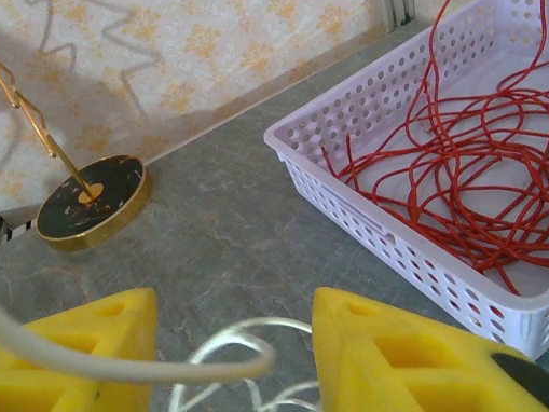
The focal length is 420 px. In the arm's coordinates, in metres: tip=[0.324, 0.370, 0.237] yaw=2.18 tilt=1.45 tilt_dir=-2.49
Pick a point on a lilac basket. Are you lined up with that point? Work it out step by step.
Lilac basket: at (370, 207)
Where the gripper would land if it went straight down: below the picture
Error right in the picture ≈ 0.052 m
Error up in the picture ≈ 0.154 m
Picture right, in the arm's axes = (cos(yaw), sin(yaw)) = (cos(2.18), sin(2.18)) = (-0.572, 0.820)
Picture up, in the arm's axes = (-sin(yaw), cos(yaw)) = (-0.820, -0.572)
Move = error right × picture right + error up × picture up = 0.052 × (-0.572, 0.820) + 0.154 × (-0.820, -0.572) = (-0.156, -0.045) m
Target = tip + move = (0.324, 0.370) + (-0.156, -0.045) = (0.168, 0.325) m
Length of the move = √((-0.156)² + (-0.045)²) = 0.162 m
Lined up (within 0.02 m)? 0.162 ≥ 0.02, so no
